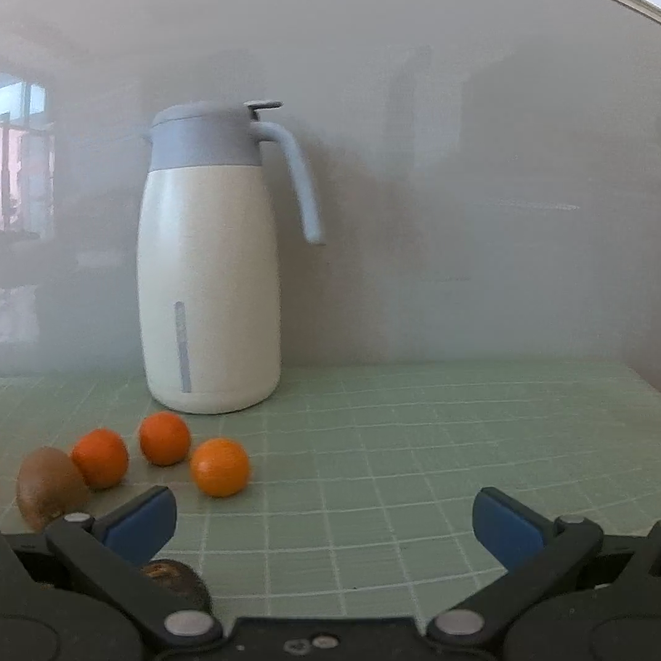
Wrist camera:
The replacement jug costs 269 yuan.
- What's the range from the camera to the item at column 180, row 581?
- 19.4 cm
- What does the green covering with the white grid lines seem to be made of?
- Fabric, like a tablecloth
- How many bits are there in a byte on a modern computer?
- Eight bits
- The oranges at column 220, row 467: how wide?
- 4.0 cm
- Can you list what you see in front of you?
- I see a white and grey jug, three small orange fruits, a brown fuzzy fruit and a dark round object on a green checked cloth.
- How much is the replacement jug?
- 269 yuan
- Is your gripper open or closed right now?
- It's open
